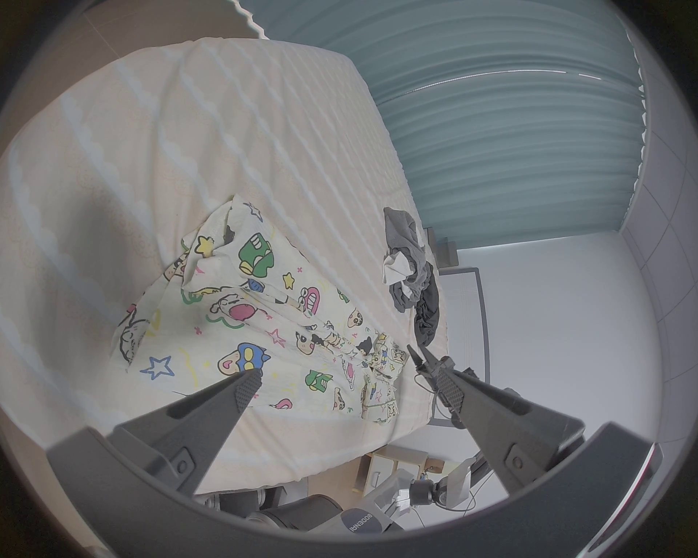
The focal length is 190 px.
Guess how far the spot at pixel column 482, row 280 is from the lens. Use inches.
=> 65.3 in
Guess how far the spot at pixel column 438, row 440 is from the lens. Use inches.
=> 44.6 in
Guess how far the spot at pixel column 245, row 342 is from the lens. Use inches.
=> 6.7 in
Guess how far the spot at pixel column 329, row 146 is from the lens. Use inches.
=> 14.8 in
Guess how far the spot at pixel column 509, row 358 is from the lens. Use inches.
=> 46.3 in
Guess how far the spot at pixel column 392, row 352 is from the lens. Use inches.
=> 19.1 in
